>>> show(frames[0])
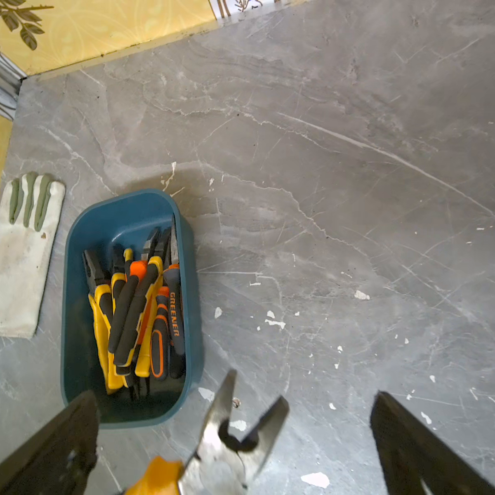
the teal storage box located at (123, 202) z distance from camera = 353 millimeters
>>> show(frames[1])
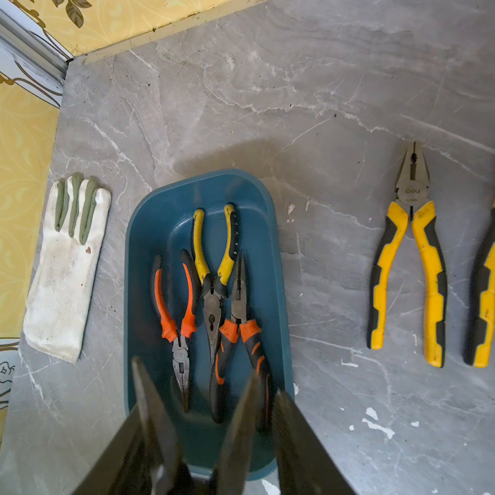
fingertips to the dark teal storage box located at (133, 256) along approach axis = 201 millimeters
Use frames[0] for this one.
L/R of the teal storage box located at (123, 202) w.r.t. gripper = Left
